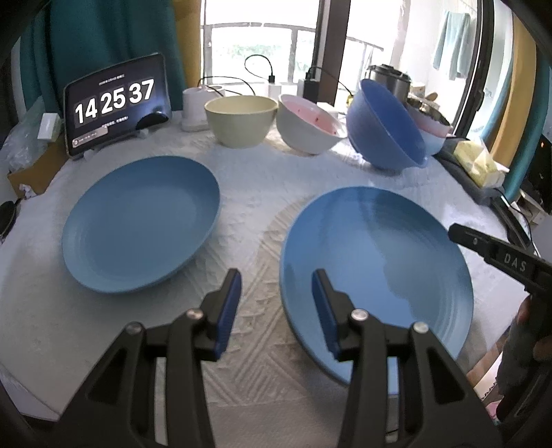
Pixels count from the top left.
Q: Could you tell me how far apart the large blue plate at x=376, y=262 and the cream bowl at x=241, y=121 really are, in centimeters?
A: 24.4 centimeters
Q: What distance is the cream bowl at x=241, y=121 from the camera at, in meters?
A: 0.268 meters
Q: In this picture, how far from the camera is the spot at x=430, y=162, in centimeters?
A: 35.6 centimeters
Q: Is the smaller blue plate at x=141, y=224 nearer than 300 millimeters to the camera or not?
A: yes
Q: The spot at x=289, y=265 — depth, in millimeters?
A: 152 millimeters
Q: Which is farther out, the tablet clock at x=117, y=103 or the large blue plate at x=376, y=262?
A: the tablet clock
